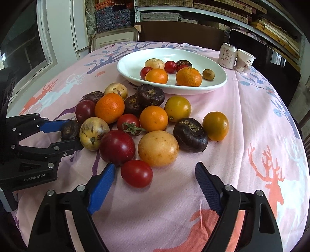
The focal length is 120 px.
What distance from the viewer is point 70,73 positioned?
311mm

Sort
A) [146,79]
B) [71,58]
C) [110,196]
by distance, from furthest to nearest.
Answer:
[71,58], [146,79], [110,196]

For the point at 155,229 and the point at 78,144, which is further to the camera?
the point at 78,144

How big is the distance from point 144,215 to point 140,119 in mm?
110

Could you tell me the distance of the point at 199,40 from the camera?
31.85 inches

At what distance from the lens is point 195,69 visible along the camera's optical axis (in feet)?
0.595

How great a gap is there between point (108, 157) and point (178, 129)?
0.271 feet

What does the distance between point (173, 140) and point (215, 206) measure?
7.9 centimetres

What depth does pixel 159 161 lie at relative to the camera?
11.6 cm

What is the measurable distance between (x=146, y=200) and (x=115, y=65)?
359 mm

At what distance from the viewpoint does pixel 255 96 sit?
0.705 feet

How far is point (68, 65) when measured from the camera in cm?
92.4

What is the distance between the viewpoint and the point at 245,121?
168 millimetres

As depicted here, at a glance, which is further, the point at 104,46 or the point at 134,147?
the point at 104,46

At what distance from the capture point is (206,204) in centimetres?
9.8

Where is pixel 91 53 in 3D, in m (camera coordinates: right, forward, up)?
(-0.319, 0.436, 0.390)

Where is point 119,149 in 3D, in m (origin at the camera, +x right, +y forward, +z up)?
(-0.035, 0.113, -0.017)
